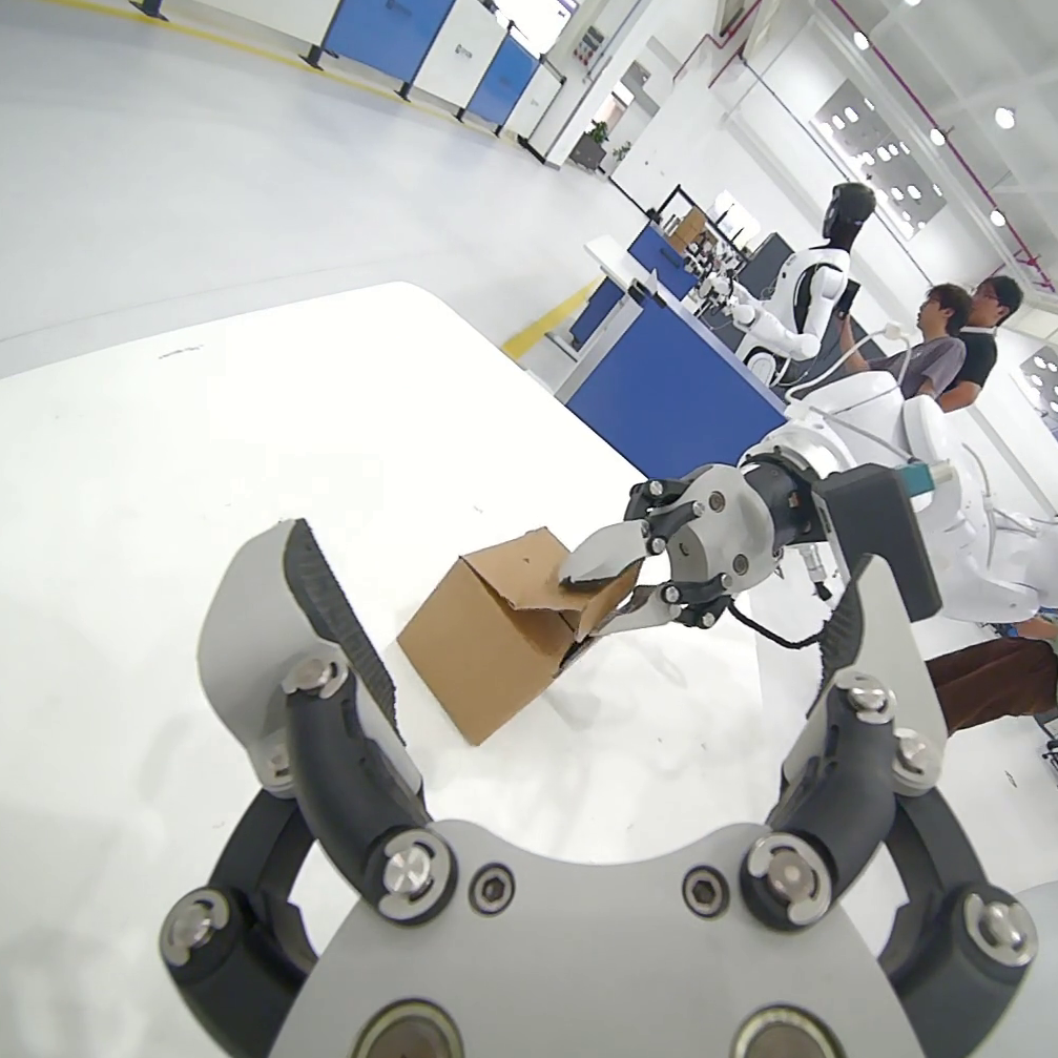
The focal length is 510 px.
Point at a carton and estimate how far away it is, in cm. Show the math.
Position in the image: (479, 646)
Endpoints: (454, 563), (565, 667)
Size in the image = sqrt((565 - 454)**2 + (667 - 563)**2) = 152 px
True size ~ 8.0 cm
Depth = focal length * true size / size in the image = 510 * 8.0 / 152 = 26.8 cm
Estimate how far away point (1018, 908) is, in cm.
6.2
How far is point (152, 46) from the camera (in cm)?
197.9
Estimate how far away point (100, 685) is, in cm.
19.3
